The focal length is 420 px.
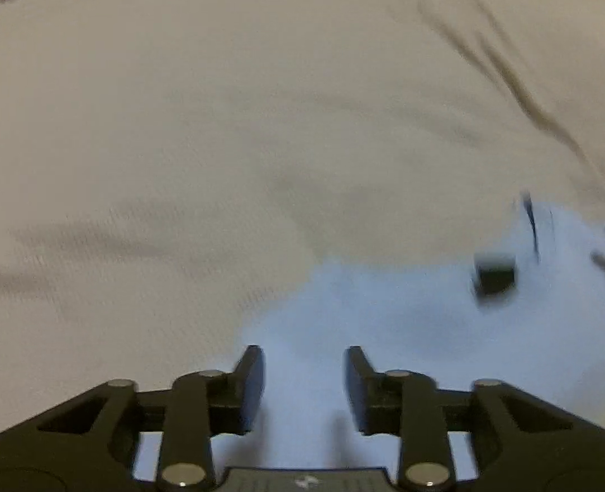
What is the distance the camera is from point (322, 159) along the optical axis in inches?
12.00

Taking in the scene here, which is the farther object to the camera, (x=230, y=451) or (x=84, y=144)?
(x=84, y=144)

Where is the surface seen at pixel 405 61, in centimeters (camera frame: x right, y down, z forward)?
(11.3, -20.3, 42.2)

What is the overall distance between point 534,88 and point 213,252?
408mm

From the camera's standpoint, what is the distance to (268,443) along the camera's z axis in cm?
16.5

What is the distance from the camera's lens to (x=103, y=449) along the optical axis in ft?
0.21

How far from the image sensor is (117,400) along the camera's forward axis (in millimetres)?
85

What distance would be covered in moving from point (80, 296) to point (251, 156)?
6.09 inches

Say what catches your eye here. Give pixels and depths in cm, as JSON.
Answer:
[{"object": "dark label", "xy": [495, 275], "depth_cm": 23.4}, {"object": "light blue T-shirt", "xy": [398, 311], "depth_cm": 21.9}, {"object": "white bedsheet", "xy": [201, 149], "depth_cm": 30.0}]

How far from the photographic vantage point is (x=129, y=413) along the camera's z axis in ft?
0.27

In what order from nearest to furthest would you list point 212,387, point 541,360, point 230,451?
point 212,387
point 230,451
point 541,360

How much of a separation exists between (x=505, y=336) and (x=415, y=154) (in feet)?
0.54

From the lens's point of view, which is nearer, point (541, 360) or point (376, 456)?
point (376, 456)

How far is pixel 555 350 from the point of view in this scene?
0.678ft

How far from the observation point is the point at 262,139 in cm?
31.4

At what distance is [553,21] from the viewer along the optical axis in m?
0.48

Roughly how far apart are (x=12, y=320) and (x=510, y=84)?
1.690 ft

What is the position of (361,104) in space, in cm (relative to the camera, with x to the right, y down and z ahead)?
(5.2, -12.5, 35.6)
